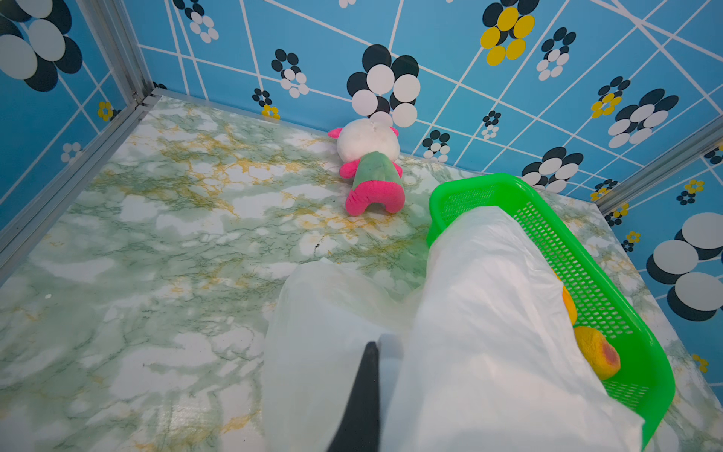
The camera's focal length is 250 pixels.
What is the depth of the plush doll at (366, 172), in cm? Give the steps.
True span ≈ 15.9 cm
Opposite edges: (361, 118), (370, 203)
Apparent span = √((370 - 361)² + (203 - 118)²) = 85 px
Distance = focal length × true span / apparent span = 250 × 15.9 / 85 = 46.8 cm
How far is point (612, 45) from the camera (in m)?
0.45
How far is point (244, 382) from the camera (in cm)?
28.5
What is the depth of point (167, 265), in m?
0.32
